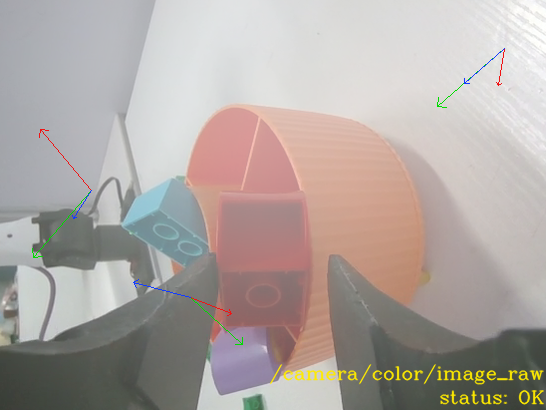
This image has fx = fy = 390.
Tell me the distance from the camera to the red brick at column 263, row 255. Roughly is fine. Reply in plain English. Approximately 14 cm.
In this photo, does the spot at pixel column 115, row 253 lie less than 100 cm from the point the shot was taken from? yes
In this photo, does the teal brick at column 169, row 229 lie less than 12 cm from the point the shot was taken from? no
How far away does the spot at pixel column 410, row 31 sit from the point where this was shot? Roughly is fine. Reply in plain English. The camera is 23 cm from the spot at pixel column 410, row 31.
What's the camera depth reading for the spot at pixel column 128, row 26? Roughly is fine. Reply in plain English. 70 cm from the camera.
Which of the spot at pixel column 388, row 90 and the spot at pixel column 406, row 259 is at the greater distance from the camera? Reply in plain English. The spot at pixel column 388, row 90 is farther.
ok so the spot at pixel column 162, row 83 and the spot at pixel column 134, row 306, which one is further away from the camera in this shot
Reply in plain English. The spot at pixel column 162, row 83, by depth.
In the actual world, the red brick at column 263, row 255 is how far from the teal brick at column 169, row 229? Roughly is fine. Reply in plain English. Best guess: 7 cm.
